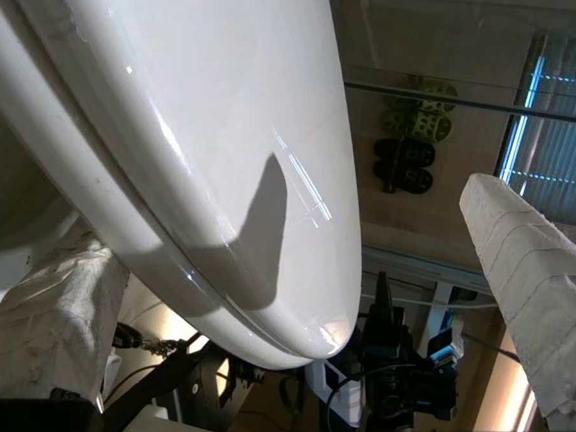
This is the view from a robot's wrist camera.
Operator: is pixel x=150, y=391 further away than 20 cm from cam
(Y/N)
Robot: Y
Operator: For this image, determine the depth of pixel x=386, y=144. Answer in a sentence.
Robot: From the viewpoint of this photo, pixel x=386, y=144 is 158 cm away.
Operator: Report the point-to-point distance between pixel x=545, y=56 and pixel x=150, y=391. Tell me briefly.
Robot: Straight-line distance, pixel x=545, y=56 to pixel x=150, y=391: 141 cm.
